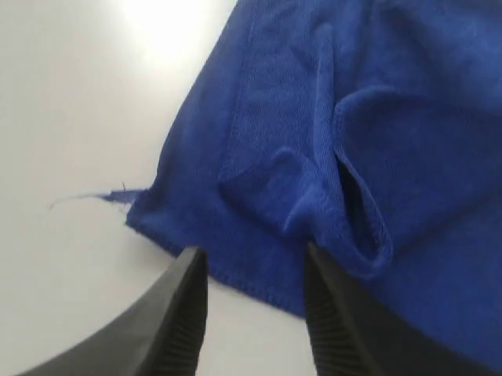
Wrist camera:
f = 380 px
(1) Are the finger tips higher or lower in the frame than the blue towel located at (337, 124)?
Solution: Lower
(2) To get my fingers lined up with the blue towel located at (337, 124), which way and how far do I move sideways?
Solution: Right: 6.2 centimetres
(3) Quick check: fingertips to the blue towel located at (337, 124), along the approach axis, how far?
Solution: 17.2 centimetres
